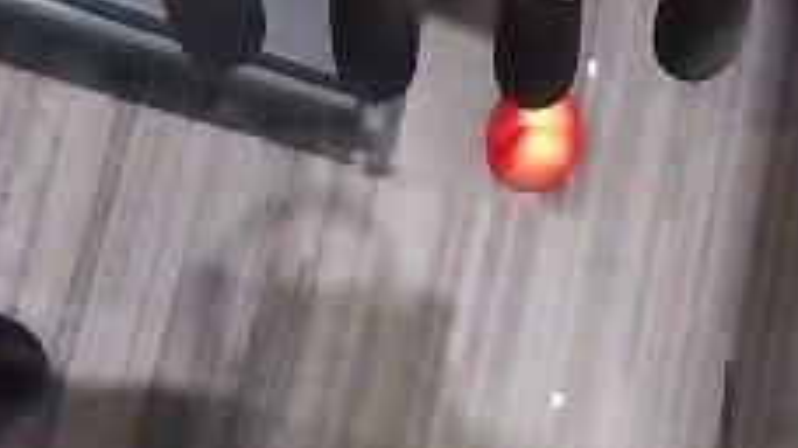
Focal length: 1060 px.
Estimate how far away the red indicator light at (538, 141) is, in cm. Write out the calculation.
Actual size ≈ 5.3 cm
Edge pixels: (488, 141), (582, 141)
Size in pixels = 582 - 488 = 94 px
Depth = focal length × actual size / size in pixels = 1060 × 5.3 / 94 = 59.8 cm
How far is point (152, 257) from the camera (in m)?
0.57
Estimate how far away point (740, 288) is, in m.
0.67
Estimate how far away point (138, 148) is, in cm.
56.8
